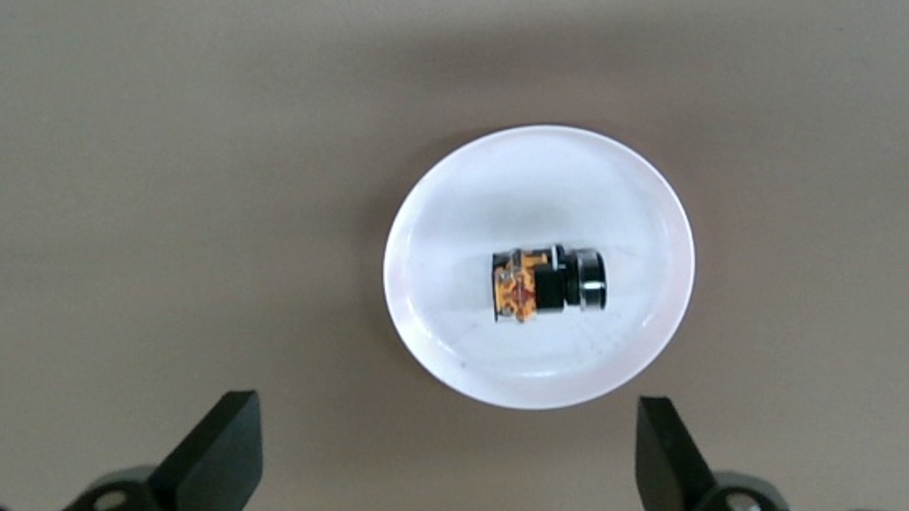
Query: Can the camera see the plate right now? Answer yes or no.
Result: Yes
